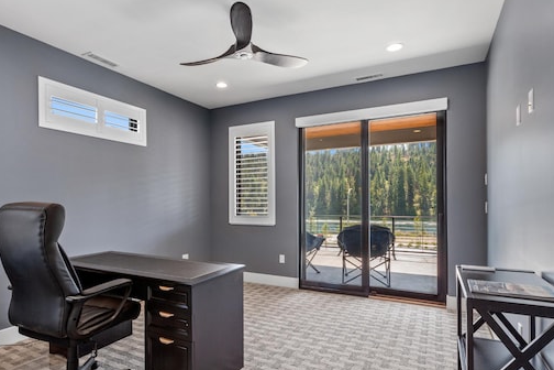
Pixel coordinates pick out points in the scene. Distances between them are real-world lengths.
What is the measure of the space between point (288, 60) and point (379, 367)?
2.55 m

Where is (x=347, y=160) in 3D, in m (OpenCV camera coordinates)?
(0.97, -0.33, 4.61)

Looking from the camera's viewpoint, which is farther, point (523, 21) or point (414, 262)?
point (414, 262)

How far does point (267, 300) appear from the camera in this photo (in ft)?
13.7

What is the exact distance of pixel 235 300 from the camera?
2.34 m

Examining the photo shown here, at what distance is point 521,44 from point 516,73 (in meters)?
0.20

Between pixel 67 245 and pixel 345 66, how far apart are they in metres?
3.63

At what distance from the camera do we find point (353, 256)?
14.8ft

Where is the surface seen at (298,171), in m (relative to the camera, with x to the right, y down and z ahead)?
(0.31, -0.19, 4.88)

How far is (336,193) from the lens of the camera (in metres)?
4.66

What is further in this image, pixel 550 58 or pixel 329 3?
pixel 329 3

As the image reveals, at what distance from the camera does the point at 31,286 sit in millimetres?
1774

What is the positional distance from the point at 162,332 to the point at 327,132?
3.53m

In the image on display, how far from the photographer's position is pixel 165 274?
2.09 meters

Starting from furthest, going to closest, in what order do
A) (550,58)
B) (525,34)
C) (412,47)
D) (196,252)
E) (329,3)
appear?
(196,252) → (412,47) → (329,3) → (525,34) → (550,58)

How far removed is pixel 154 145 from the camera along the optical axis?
442cm

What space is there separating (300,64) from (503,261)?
233 cm

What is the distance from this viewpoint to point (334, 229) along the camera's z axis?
15.3 feet

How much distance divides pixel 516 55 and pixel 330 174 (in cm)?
262

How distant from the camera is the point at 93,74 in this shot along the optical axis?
3.66 meters

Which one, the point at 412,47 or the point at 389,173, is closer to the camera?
the point at 412,47

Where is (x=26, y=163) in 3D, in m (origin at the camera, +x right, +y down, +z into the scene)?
(-2.34, -0.20, 2.96)

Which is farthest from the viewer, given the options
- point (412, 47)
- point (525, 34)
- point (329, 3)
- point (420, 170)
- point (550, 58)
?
point (420, 170)
